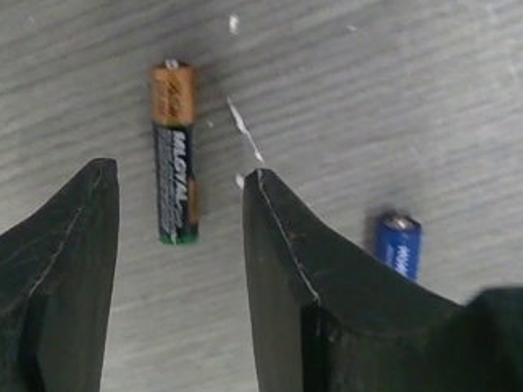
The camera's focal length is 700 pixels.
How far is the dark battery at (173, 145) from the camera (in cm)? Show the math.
Actual size ≈ 4.3 cm
Endpoints: (172, 60), (176, 244)
Size in the image = √((176 - 172)² + (244 - 60)²) = 184 px
Distance from the camera = focal length × actual size / size in the image = 700 × 4.3 / 184 = 16.4 cm
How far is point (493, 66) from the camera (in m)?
0.16
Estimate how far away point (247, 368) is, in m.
0.18
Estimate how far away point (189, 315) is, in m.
0.18
